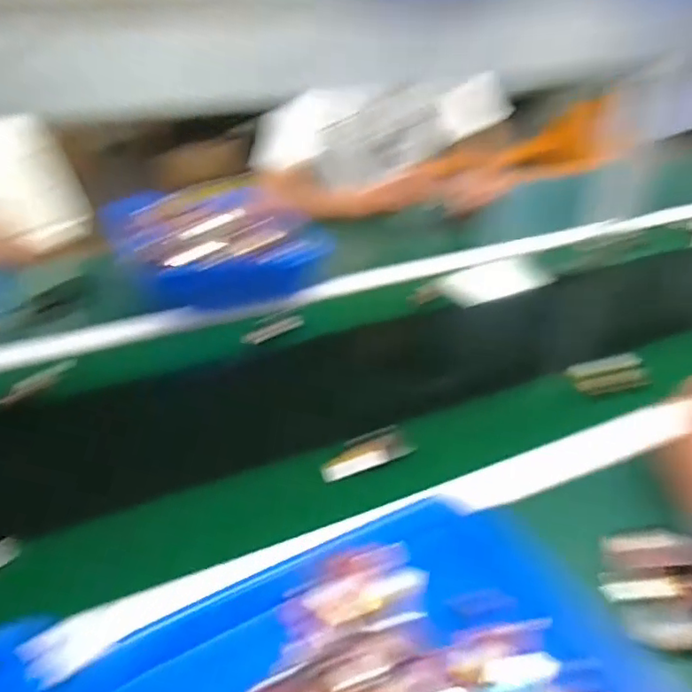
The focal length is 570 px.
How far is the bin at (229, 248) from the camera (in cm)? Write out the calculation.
Edges: (115, 254), (331, 242)
Real size ≈ 36.2 cm
Apparent size = √((331 - 115)² + (254 - 242)²) = 216 px
Distance from the camera = focal length × real size / apparent size = 570 × 36.2 / 216 = 95.5 cm
